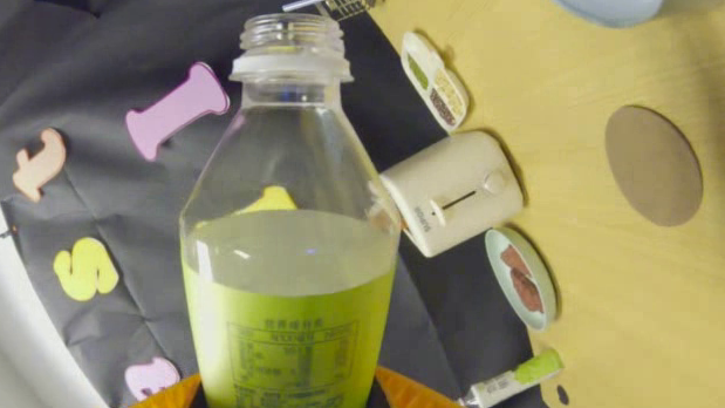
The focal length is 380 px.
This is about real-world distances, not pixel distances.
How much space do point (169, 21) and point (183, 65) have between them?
150 mm

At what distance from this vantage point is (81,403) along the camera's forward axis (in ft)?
3.121

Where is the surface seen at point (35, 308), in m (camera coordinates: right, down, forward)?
(-1.127, 0.428, 0.903)

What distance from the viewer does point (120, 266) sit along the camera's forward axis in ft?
2.638

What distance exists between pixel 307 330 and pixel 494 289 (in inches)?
29.02

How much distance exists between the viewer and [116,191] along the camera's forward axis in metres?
0.780

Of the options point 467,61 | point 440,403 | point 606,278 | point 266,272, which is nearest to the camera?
point 266,272

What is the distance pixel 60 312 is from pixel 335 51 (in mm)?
1226

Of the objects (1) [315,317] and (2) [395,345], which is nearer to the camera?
(1) [315,317]

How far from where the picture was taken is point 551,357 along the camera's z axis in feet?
2.112

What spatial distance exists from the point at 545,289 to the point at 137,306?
930 millimetres

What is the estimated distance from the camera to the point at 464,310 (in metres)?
0.750

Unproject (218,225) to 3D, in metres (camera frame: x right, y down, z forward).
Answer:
(-0.033, 0.006, 0.083)

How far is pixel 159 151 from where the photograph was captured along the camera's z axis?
0.772 metres

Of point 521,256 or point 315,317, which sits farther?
point 521,256

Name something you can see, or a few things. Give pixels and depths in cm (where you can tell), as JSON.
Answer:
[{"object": "small dish", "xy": [524, 277]}, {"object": "round brown coaster", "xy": [654, 165]}, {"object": "clear plastic bottle", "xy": [287, 279]}, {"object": "wooden table", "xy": [699, 351]}, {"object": "cream toaster-like box", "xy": [452, 192], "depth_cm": 51.2}, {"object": "green-capped tube", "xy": [511, 381], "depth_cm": 55.8}]

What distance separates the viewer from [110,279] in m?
0.808

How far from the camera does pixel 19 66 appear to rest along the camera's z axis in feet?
2.173
